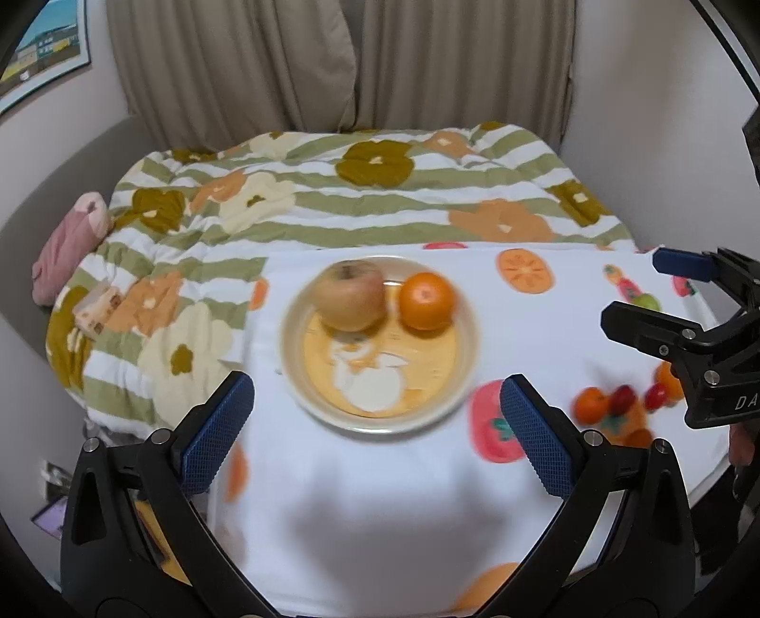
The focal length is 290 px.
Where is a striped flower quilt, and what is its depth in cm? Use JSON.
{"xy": [333, 205], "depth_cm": 77.4}
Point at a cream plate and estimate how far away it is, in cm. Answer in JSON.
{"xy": [456, 381], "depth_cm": 24.6}
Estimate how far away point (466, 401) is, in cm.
25.2
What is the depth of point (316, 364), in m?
0.277
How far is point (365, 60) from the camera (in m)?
0.891
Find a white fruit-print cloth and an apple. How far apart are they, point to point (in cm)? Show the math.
White fruit-print cloth: at (380, 499), depth ≈ 19.7 cm
Apple: at (350, 295), depth ≈ 25.8 cm
Gap in the image plane ≈ 17.1 cm
Depth gap = 25.8 - 19.7 = 6.1 cm
Total distance = √(gap in the image plane² + depth gap²) = √(17.1² + 6.1²) = 18.2 cm
